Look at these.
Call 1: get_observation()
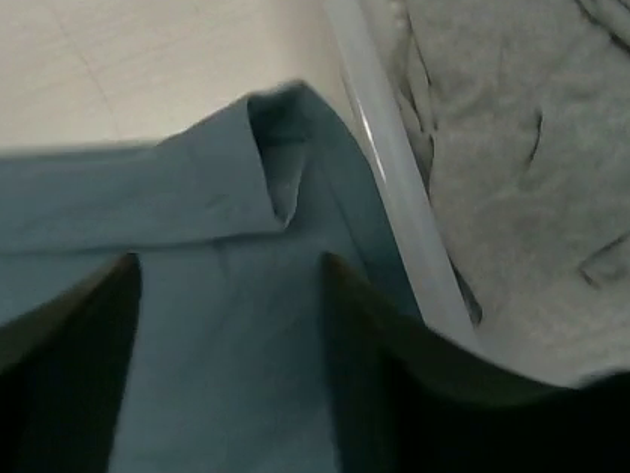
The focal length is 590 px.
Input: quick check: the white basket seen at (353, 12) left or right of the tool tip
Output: right
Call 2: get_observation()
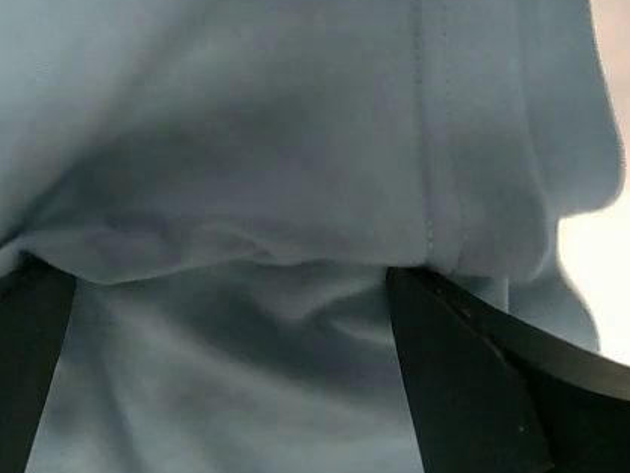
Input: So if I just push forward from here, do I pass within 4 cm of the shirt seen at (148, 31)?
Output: no
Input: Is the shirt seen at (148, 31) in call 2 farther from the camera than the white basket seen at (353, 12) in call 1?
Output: no
